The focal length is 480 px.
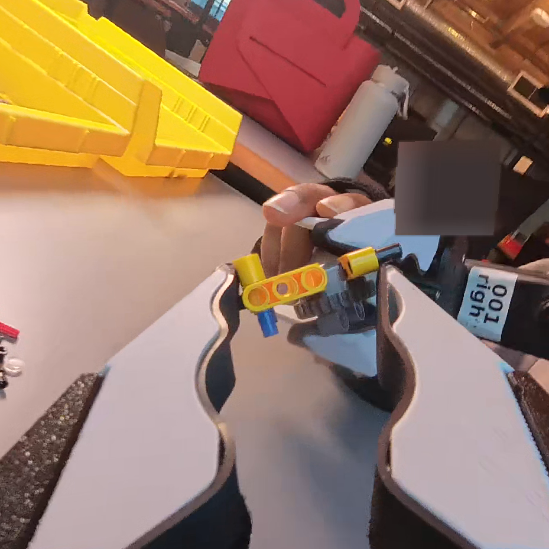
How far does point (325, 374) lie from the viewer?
1.307ft

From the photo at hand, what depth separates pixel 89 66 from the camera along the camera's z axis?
0.51 metres

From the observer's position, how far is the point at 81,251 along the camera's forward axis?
36.5 centimetres

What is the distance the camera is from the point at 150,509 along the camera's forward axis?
0.07 meters

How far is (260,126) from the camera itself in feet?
3.77

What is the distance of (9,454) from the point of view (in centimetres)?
7.8

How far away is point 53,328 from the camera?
27.7 cm

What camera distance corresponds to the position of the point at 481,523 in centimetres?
6.1

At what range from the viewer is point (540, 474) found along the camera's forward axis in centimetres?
6.7
